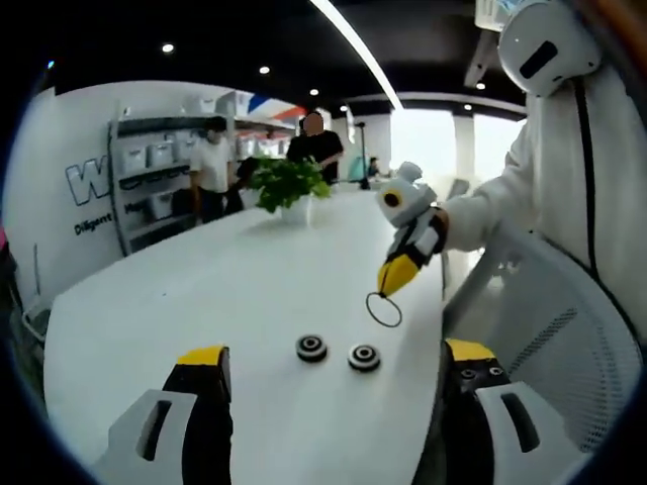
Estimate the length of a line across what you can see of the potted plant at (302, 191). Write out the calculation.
Physical span: about 32.0 cm
Endpoints: (254, 189), (329, 193)
Apparent span = sqrt((329 - 254)^2 + (193 - 189)^2) = 75 px
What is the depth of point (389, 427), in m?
0.163
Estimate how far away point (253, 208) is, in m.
1.416
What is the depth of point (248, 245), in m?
0.716
